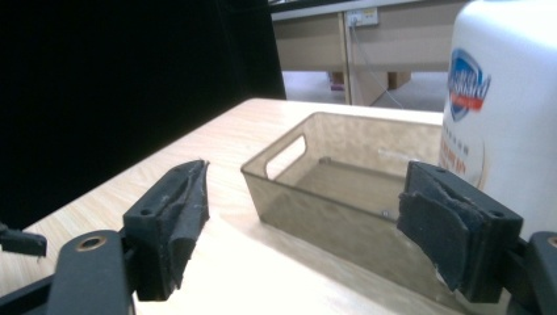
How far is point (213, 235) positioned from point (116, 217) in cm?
17.8

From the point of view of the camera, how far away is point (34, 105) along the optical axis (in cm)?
100.2

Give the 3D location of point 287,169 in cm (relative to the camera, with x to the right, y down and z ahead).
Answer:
(1.2, 1.7, 37.5)

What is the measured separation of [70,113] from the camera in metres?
1.089

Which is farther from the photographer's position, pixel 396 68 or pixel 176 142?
pixel 396 68

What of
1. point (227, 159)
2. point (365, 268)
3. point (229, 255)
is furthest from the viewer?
point (227, 159)

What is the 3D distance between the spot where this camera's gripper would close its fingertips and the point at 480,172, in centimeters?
11.3

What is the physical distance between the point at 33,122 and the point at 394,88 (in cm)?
215.8

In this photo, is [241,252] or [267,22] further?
[267,22]

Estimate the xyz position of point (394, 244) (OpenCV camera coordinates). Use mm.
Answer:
(89, 67, 216)

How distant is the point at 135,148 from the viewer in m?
1.310

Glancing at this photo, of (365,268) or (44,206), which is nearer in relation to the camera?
(365,268)

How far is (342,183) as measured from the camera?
375mm

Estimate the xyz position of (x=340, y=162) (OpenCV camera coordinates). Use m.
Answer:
(0.091, 0.007, 0.416)

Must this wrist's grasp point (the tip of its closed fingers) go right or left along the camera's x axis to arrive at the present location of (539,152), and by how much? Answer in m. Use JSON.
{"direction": "right", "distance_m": 0.106}

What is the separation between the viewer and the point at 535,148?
12.6 centimetres

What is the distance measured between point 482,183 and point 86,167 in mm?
1353

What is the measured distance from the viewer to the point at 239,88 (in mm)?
1591

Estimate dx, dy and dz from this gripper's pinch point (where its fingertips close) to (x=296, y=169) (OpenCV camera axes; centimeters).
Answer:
(1.6, 1.1, 27.6)

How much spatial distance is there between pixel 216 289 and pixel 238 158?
249 millimetres

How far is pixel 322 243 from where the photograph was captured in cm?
28.2

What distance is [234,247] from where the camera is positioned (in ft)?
1.049

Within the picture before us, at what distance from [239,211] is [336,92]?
2151 mm

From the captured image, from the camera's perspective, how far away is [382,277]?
25.0 centimetres

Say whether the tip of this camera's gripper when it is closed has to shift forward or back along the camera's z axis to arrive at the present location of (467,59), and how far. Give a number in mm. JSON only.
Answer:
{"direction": "forward", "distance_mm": 39}

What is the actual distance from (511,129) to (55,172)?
1.356 m

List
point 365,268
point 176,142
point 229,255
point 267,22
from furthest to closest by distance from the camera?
1. point 267,22
2. point 176,142
3. point 229,255
4. point 365,268
